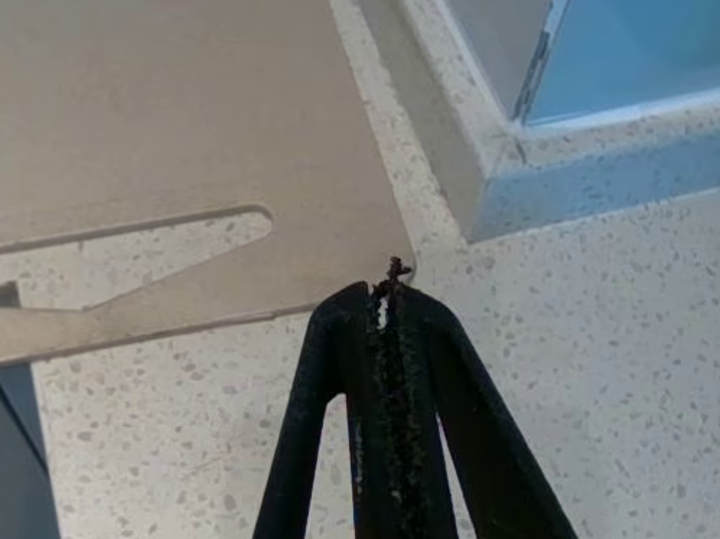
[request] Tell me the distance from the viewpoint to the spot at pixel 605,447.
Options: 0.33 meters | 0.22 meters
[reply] 0.33 meters
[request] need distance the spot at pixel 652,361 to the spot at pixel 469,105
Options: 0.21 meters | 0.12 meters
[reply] 0.12 meters
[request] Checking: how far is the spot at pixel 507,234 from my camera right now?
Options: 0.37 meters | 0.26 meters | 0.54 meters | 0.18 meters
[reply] 0.37 meters
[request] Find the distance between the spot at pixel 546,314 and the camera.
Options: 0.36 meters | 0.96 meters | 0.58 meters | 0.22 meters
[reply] 0.36 meters
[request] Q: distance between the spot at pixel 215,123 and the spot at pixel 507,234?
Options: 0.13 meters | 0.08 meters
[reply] 0.13 meters
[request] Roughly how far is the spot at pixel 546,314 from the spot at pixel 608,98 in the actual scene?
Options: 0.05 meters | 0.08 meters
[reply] 0.08 meters
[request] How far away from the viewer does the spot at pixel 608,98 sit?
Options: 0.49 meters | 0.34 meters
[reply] 0.34 meters
